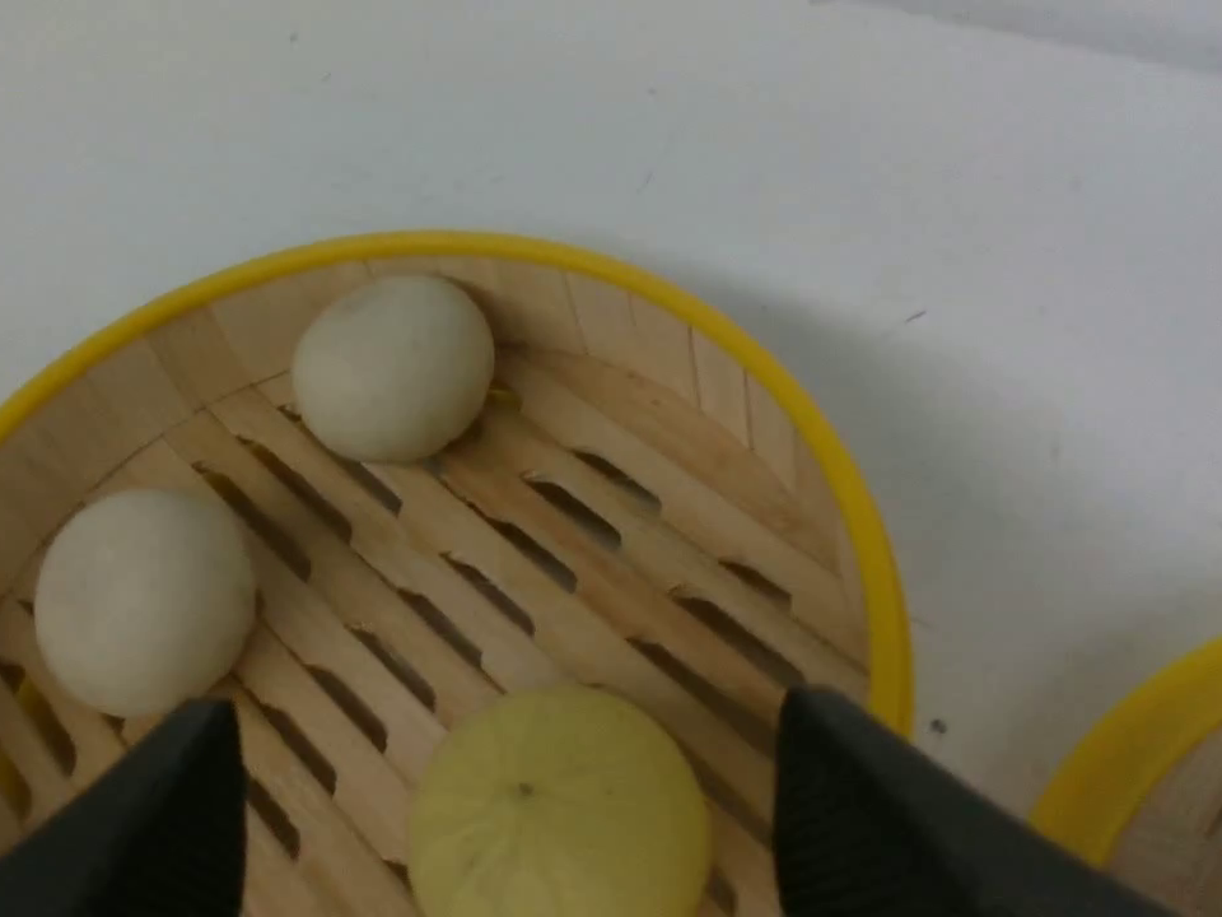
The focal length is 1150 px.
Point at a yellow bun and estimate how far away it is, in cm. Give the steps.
Pixel: (558, 803)
Endpoints: (411, 800), (708, 800)
Size in pixels = 708 - 411 = 297 px
Physical size ≈ 5.5 cm
Distance from the camera = focal length · physical size / size in pixels = 1150 · 5.5 / 297 = 21.3 cm
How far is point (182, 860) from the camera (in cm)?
9.8
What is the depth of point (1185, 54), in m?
0.374
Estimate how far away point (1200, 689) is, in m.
0.235
